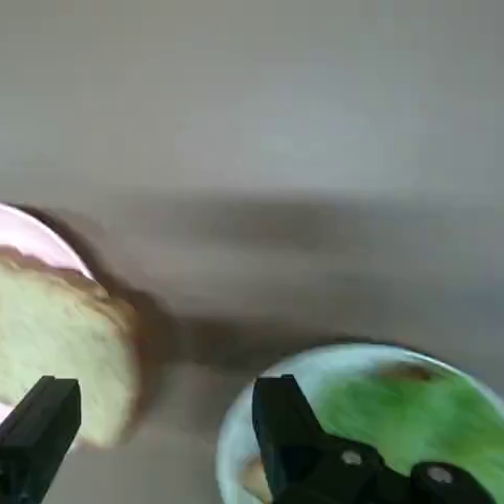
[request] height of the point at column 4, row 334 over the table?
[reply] 3.1 cm
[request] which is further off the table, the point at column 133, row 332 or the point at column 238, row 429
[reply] The point at column 133, row 332
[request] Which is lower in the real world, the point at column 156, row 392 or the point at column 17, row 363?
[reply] The point at column 156, row 392
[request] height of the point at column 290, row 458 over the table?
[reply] 17.2 cm
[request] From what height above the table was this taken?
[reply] 26.2 cm
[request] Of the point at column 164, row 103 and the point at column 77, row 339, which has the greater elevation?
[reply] The point at column 77, row 339
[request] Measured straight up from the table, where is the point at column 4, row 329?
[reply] 3.1 cm
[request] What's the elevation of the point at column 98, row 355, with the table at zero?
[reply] 5.2 cm
